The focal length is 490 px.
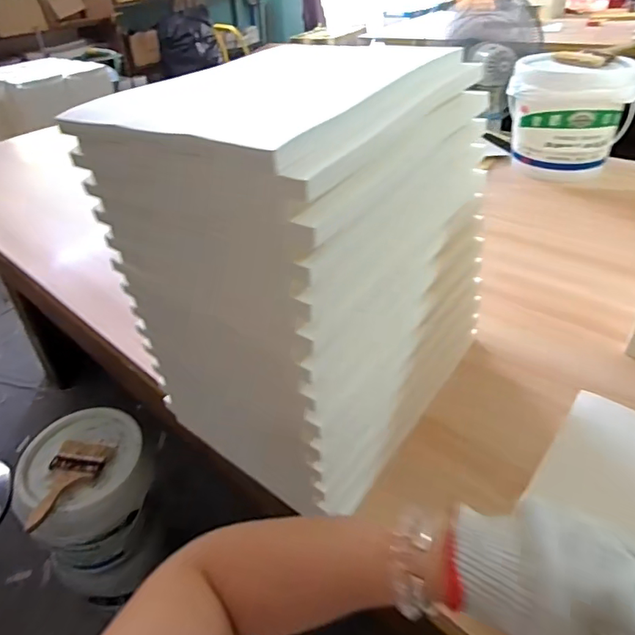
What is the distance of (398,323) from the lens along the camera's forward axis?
0.536 m

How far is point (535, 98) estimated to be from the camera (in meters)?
1.075

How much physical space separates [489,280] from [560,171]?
585 millimetres

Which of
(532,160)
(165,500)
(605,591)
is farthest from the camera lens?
(165,500)

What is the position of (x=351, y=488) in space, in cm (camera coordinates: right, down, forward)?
(3.5, 17.7, 56.6)

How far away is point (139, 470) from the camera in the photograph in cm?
104.0

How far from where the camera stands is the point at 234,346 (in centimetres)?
65.8

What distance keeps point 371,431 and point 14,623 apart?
4.190 ft

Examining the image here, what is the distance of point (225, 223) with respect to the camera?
1.917 ft

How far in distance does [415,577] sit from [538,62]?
1.145 meters

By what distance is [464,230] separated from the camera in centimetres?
59.8

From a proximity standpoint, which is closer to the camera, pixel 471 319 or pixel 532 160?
pixel 471 319

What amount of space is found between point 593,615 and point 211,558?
240 millimetres

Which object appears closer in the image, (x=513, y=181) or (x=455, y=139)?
(x=455, y=139)

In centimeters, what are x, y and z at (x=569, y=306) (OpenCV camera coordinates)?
(39.0, -2.4, 78.8)

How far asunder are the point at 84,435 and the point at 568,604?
40.53 inches

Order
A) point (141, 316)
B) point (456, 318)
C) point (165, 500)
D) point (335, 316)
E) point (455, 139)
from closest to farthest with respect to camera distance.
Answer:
point (335, 316), point (455, 139), point (141, 316), point (456, 318), point (165, 500)

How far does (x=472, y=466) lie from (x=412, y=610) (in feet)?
0.870

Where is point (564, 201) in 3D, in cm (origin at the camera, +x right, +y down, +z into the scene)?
(56.5, -27.3, 112.6)

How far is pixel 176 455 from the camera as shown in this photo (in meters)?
1.630

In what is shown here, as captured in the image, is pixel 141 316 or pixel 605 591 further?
pixel 141 316

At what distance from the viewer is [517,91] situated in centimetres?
109.6

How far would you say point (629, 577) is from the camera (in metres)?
0.305
